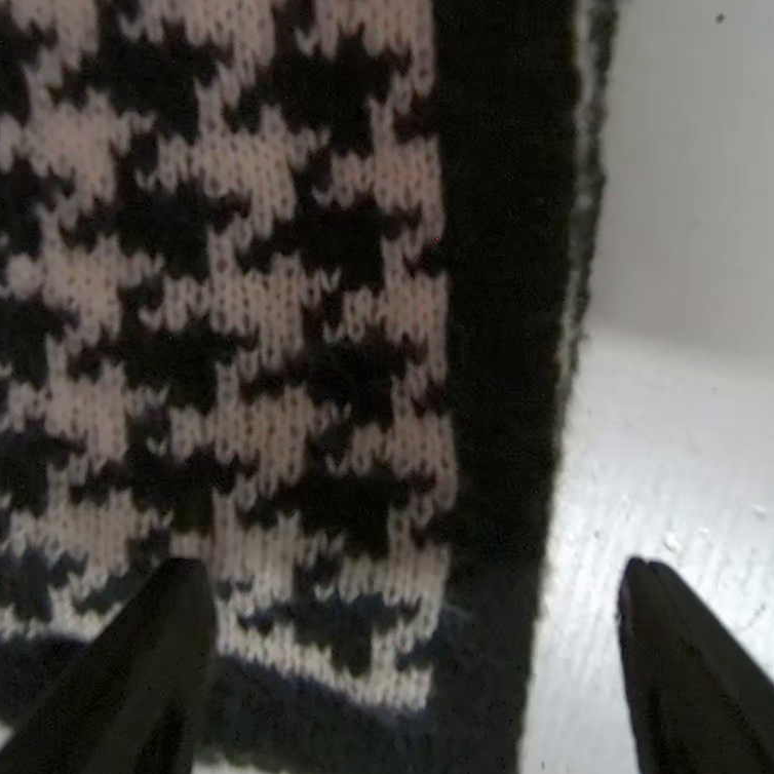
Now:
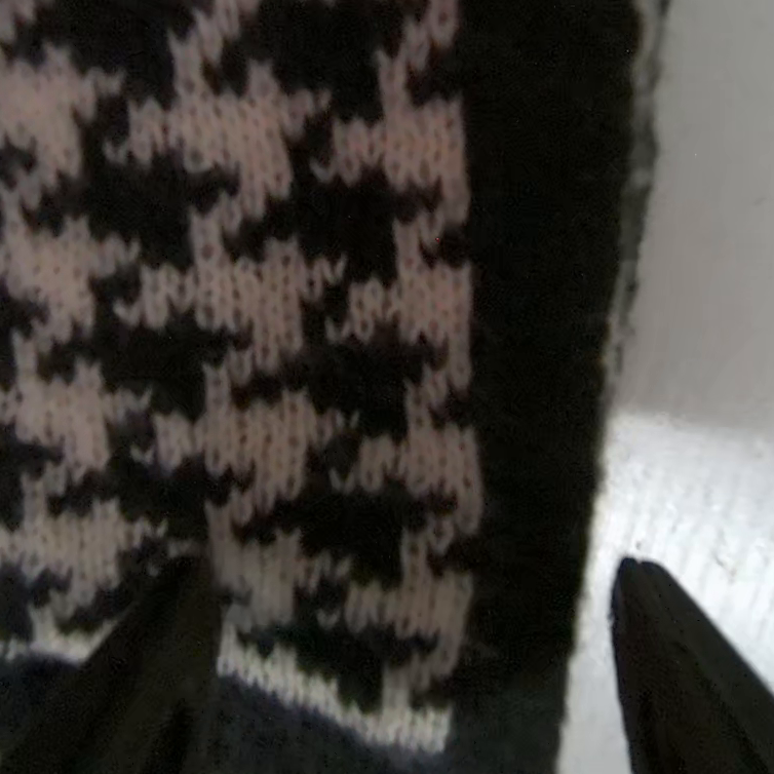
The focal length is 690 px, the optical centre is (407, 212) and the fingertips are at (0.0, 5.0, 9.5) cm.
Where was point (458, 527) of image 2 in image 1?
[436, 503]
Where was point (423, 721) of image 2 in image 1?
[407, 680]
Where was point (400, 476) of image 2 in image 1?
[387, 460]
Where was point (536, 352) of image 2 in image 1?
[502, 347]
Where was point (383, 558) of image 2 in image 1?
[372, 534]
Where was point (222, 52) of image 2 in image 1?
[239, 98]
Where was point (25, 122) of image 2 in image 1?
[66, 154]
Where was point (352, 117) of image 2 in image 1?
[347, 152]
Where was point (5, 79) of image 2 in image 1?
[51, 118]
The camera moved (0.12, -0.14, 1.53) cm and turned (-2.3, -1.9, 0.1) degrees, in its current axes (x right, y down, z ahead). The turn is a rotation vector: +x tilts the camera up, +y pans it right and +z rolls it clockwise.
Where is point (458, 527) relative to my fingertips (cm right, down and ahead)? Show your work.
Same point in image 1: (436, 503)
Lens distortion: small
With the camera's turn undone = (436, 503) rotated by (2.3, 1.9, -0.1) degrees = (459, 471)
Parallax in y = 471 - 527 = -56 px
Pixels from centre = 471 - 212 = 259 px
Depth = (focal length · move down - pixels from centre · move ahead) / parallax = (690 · (-0.14) - 259 · 1.53) / (-56) = (-96.6 - 396.27) / (-56) = -492.87 / (-56) = 8.8 cm
Right of the camera ≈ 0.7 cm
Down from the camera ≈ 3.8 cm
From the fingertips = (right, down, depth) - fingertips = (0.7, 3.8, 8.8) - (0.0, 5.0, 9.5) = (0.7, -1.2, -0.7) cm
If I closed now, would that point be between the fingertips? maybe
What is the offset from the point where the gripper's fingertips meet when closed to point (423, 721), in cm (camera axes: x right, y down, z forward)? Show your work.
Same point in image 1: (407, 680)
Lens distortion: small
With the camera's turn undone = (407, 680) rotated by (2.3, 1.9, -0.1) degrees = (430, 641)
Parallax in y = 641 - 721 = -80 px
Pixels from centre = 641 - 212 = 429 px
Depth = (focal length · move down - pixels from centre · move ahead) / parallax = (690 · (-0.14) - 429 · 1.53) / (-80) = (-96.6 - 656.37) / (-80) = -752.97 / (-80) = 9.4 cm
Right of the camera ≈ 0.2 cm
Down from the camera ≈ 6.5 cm
From the fingertips = (right, down, depth) - fingertips = (0.2, 6.5, 9.4) - (0.0, 5.0, 9.5) = (0.2, 1.5, -0.1) cm
If I closed now, would that point be between the fingertips? maybe
